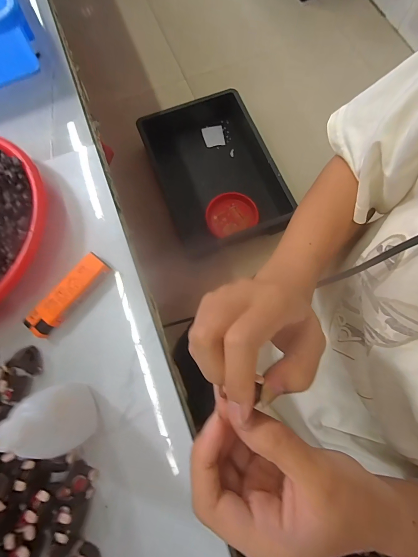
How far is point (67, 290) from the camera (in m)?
0.24
